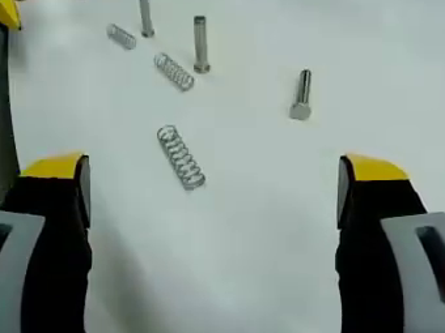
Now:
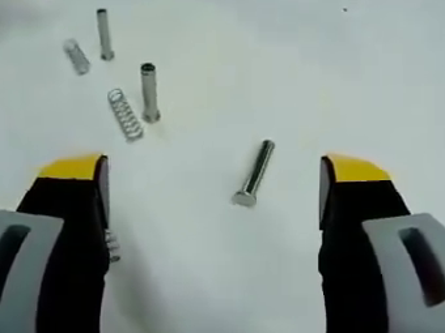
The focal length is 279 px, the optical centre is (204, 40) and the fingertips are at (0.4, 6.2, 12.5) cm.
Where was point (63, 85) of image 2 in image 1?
[111, 60]
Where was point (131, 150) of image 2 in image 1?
[188, 96]
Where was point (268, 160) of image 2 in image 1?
[309, 82]
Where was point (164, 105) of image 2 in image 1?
[208, 61]
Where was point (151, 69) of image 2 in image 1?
[202, 23]
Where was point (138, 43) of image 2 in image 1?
[168, 25]
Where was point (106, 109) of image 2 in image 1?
[154, 72]
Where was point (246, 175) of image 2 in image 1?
[294, 96]
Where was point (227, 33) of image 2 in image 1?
[246, 8]
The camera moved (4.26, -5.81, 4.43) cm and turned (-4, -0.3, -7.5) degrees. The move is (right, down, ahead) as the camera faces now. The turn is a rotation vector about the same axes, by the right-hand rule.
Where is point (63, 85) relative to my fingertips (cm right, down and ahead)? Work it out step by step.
Match in image 1: (111, 60)
Lens distortion: too large to triangulate
Depth by eye: about 25.5 cm
Right of the camera: about -14.3 cm
Down from the camera: about 4.6 cm
Offset = (right, down, depth) - fingertips = (-14.3, 4.6, 25.5) - (0.4, 6.2, 12.5) = (-14.7, -1.6, 13.0) cm
Between the fingers? no
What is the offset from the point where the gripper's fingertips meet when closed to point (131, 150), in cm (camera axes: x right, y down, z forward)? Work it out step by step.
Match in image 1: (188, 96)
Lens distortion: too large to triangulate
Depth by eye: about 20.5 cm
Right of the camera: about -5.8 cm
Down from the camera: about 8.8 cm
Offset = (right, down, depth) - fingertips = (-5.8, 8.8, 20.5) - (0.4, 6.2, 12.5) = (-6.2, 2.6, 8.0) cm
Between the fingers? no
